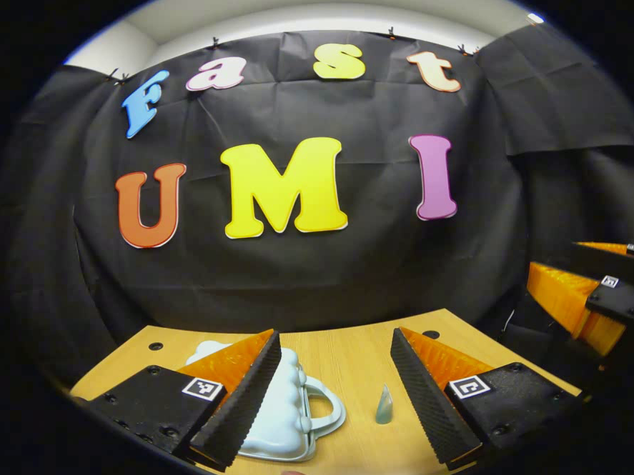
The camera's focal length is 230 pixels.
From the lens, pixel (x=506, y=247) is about 59 cm away.
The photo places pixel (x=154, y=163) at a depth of 53 cm.
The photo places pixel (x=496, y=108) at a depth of 53 cm.
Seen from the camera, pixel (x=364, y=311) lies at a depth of 61 cm.
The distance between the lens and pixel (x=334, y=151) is 56 cm.
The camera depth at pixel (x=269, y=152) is 55 cm.
